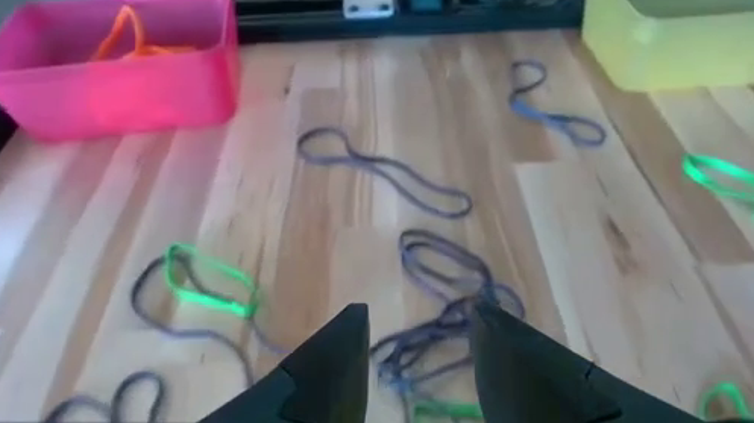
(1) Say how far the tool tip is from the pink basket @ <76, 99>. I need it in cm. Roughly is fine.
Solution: Roughly 38 cm.
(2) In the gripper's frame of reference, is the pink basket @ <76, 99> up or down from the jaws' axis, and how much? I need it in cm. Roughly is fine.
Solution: Up 3 cm.
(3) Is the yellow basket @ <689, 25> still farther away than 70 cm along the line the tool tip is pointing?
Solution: Nope.
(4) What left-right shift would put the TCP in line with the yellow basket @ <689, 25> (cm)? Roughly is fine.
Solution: Right 22 cm.
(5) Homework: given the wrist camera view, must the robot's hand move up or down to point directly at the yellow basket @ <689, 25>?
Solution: Up.
